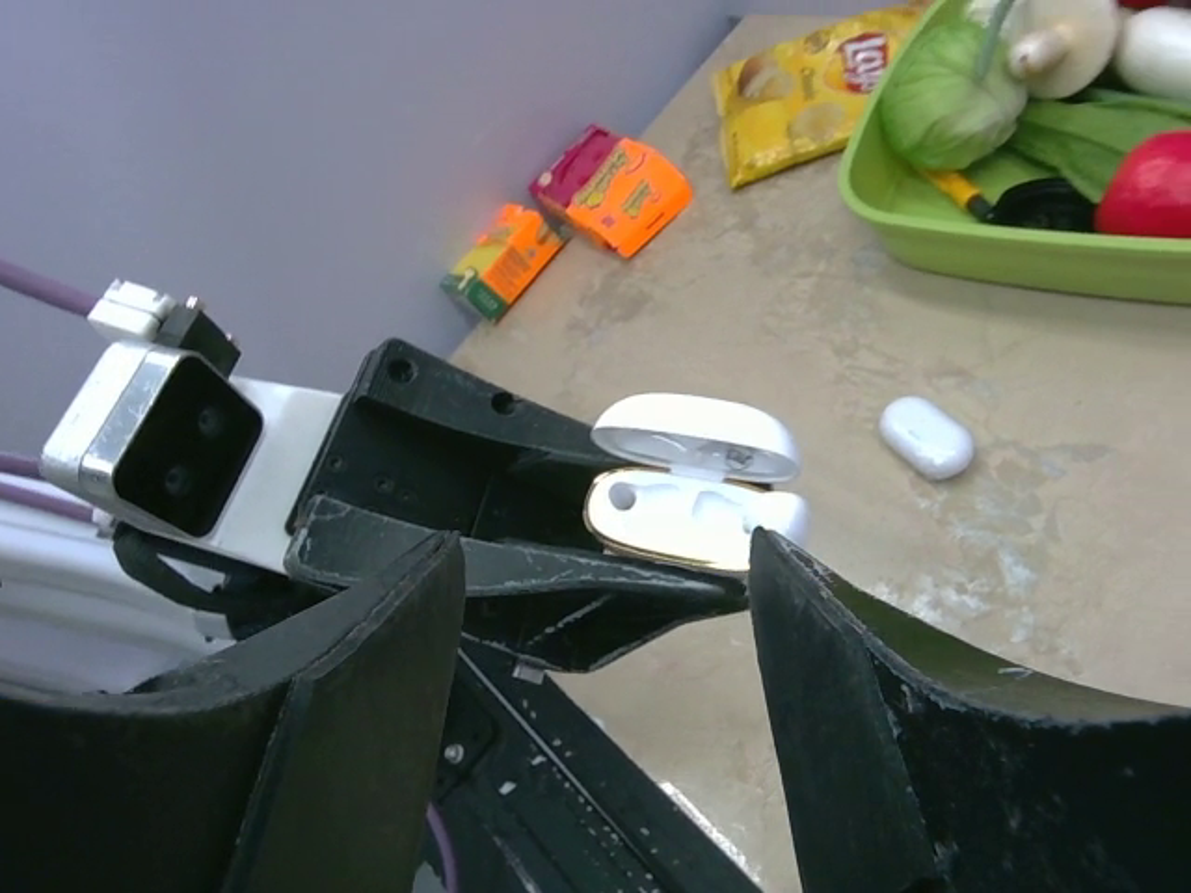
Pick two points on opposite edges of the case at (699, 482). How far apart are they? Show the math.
True size ≈ 4.1 cm
Opposite edges: (692, 565), (707, 398)
Size in pixels = √((707 − 692)² + (565 − 398)²) = 168 px
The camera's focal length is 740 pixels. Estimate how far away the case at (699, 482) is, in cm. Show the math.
Depth = focal length × true size ÷ size in pixels = 740 × 4.1 ÷ 168 = 18.1 cm
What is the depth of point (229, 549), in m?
0.21
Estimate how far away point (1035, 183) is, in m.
0.52
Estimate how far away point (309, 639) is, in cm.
8.8
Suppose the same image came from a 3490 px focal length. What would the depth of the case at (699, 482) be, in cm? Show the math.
Depth = focal length × true size ÷ size in pixels = 3490 × 4.1 ÷ 168 = 85.2 cm
